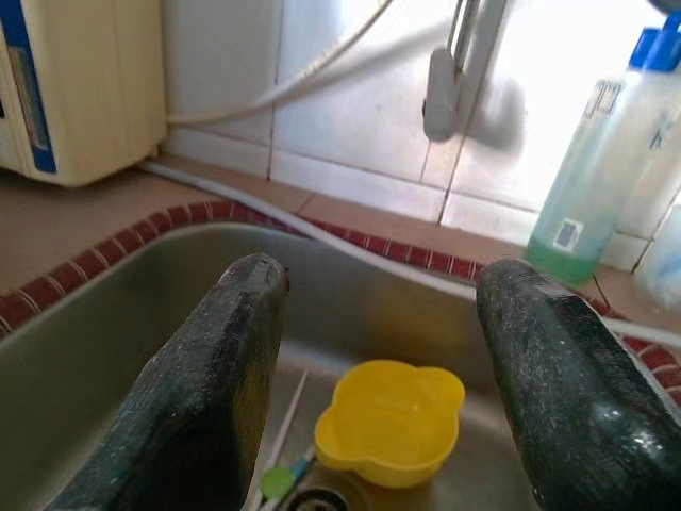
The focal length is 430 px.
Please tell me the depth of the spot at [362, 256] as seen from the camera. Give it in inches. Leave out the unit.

14.7

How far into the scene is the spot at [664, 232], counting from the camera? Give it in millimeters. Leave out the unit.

359

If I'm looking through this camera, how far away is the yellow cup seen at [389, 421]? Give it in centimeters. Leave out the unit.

38.3

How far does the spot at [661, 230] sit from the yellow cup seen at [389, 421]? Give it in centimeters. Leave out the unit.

29.2

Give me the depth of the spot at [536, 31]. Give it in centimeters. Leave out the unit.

35.6

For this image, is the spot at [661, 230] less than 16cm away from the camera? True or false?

False

